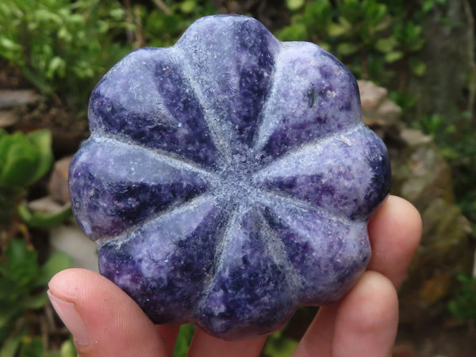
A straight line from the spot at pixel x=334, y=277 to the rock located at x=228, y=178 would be 1.3 inches long.
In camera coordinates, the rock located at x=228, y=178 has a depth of 7.0 inches.
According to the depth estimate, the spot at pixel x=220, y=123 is 7.0 inches from the camera.
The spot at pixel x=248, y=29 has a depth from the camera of 7.1 inches.
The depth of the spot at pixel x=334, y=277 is 7.0 inches.
